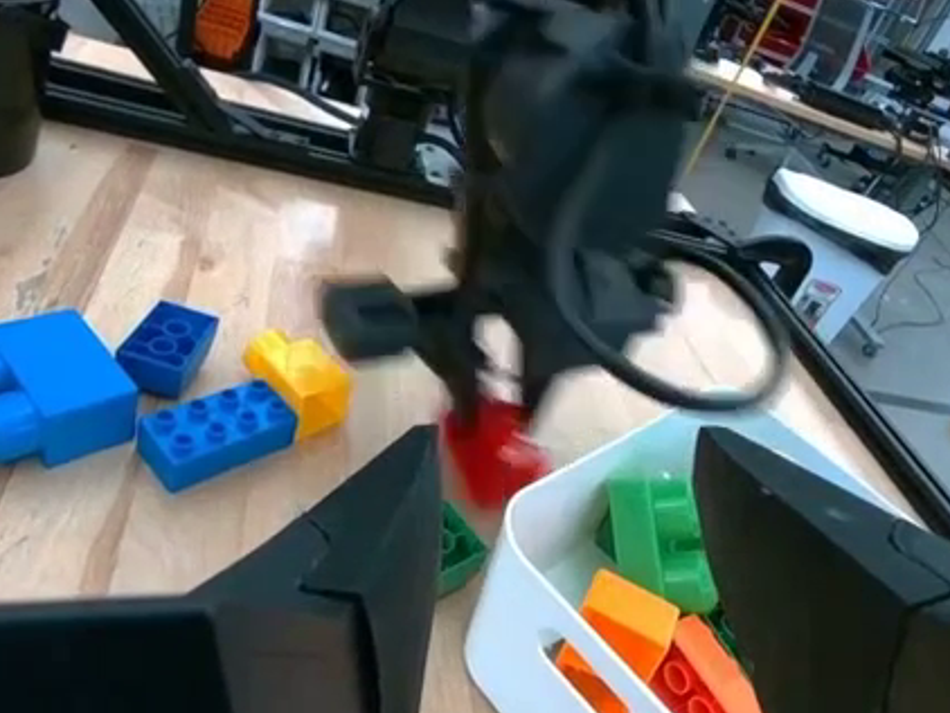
**With a horizontal ruler's zero at the left edge of the photo, which has the smaller reading, the blue brick at 228,428 or the green brick at 660,556?**
the blue brick

**Suppose the picture is reflected across a vertical line. Would the blue brick at 228,428 then sit to the left or right of the green brick at 660,556?**
right

**Tearing strips off a print of this image starting at its bottom, which of the green brick at 660,556 or the blue brick at 228,428 is torn away first?**
the green brick

